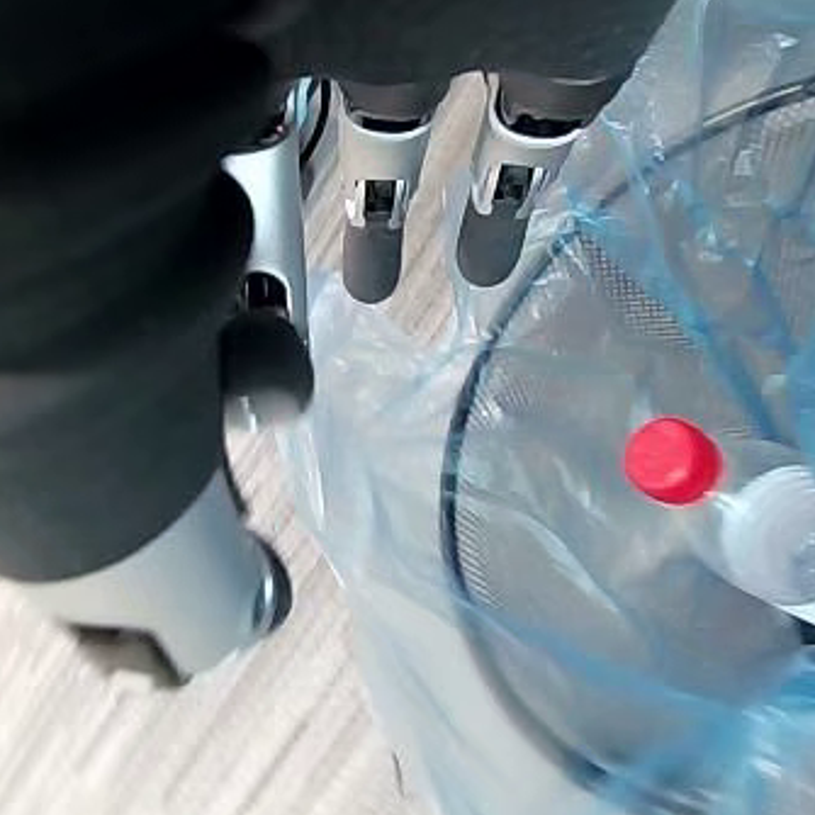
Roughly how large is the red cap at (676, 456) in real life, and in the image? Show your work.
Physical size ≈ 2.9 cm
Endpoints: (645, 495), (699, 429)
Size in the image = √((699 - 645)² + (495 - 429)²) = 85 px
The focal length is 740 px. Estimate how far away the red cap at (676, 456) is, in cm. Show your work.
Distance from the camera = focal length · physical size / size in the image = 740 · 2.9 / 85 = 25.2 cm
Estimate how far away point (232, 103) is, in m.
0.066
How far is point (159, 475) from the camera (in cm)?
7.4
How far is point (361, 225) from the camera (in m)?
0.173
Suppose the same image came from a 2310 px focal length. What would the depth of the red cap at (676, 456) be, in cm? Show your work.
Distance from the camera = focal length · physical size / size in the image = 2310 · 2.9 / 85 = 78.8 cm
